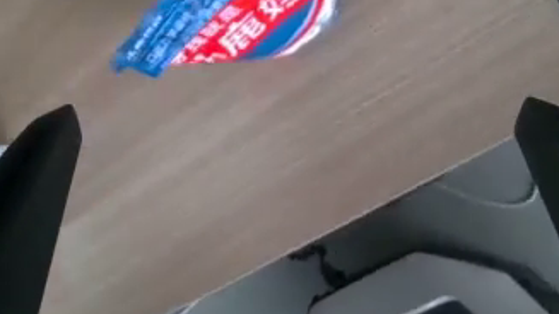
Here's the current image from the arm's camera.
[request] Estimate the camera's range to pixel column 511, row 297. Measure in millimeters. No need to be exact. Don't use digits.
[reply] One thousand fifty millimetres
[request] Next, the distance between pixel column 530, row 265 and pixel column 241, row 69. Measure in millimeters. No need to be exact. Don't use digits.
[reply] Eight hundred forty-eight millimetres
[request] From where this photo was taken, how far away is pixel column 36, row 106 (millimeters)? No need to be exact. Don't use digits.
[reply] Five hundred eighty-seven millimetres
